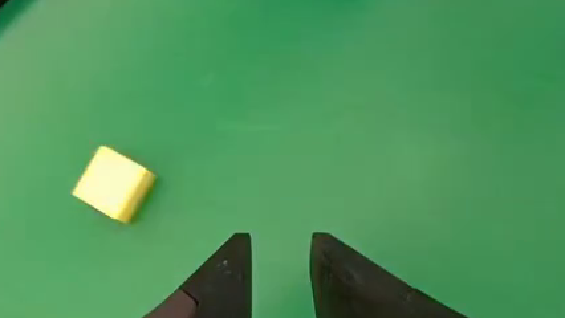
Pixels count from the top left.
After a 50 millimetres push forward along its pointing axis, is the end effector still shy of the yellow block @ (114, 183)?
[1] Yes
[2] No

1

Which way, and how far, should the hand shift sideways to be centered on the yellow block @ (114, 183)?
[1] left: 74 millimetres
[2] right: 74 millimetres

1

